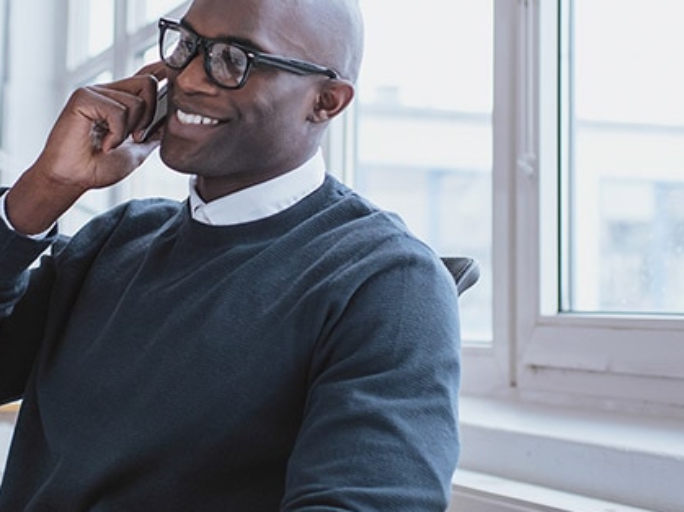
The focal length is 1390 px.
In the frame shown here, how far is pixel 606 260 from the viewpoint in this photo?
2.49m

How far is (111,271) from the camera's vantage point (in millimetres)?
1703

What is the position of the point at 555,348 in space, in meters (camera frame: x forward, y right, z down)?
(2.44, 0.37, 0.16)

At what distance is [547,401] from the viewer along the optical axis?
8.12 ft

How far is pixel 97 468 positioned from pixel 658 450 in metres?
0.76

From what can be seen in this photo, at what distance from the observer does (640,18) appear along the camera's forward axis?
2432 millimetres

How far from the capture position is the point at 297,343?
1463mm

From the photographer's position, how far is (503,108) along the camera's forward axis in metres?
2.60

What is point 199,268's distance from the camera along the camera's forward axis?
1.60 meters

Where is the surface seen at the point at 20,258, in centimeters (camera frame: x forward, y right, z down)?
(156, -36, 0)

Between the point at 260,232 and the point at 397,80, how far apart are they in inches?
68.9

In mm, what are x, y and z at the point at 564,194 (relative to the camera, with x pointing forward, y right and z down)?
(2561, 404, -112)

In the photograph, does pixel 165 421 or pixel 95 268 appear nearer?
pixel 165 421

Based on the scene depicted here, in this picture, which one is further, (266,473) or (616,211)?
(616,211)

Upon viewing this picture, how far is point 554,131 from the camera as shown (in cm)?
257

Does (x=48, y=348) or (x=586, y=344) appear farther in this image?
(x=586, y=344)

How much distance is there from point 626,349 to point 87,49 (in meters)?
4.11

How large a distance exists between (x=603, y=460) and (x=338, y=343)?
67 centimetres

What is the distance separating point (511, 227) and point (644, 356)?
1.50 feet

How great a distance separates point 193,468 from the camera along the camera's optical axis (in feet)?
4.80

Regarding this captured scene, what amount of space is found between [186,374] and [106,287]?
0.25 meters

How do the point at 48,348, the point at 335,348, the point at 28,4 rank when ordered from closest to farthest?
the point at 335,348 < the point at 48,348 < the point at 28,4

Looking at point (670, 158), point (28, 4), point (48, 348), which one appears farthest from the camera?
point (28, 4)
